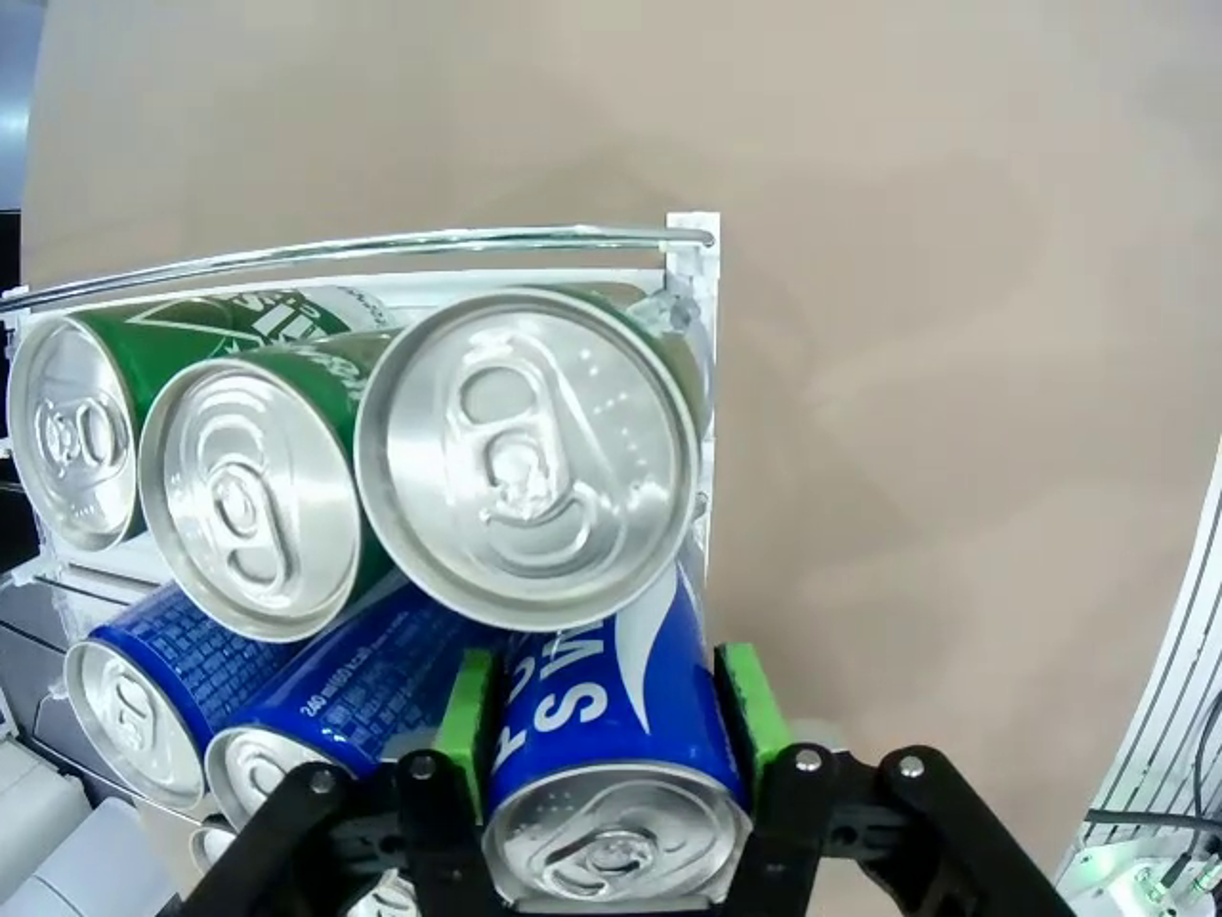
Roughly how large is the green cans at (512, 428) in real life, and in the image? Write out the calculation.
Physical size ≈ 5.1 cm
Edge pixels: (452, 306), (606, 615)
Apparent size = √((606 - 452)² + (615 - 306)²) = 345 px
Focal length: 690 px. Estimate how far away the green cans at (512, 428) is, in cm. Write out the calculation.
Distance from the camera = focal length × physical size / apparent size = 690 × 5.1 / 345 = 10.2 cm
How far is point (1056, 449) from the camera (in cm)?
22.2
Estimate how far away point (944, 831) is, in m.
0.082
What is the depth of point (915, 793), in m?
0.091
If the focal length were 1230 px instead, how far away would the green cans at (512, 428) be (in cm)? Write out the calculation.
Distance from the camera = focal length × physical size / apparent size = 1230 × 5.1 / 345 = 18.2 cm
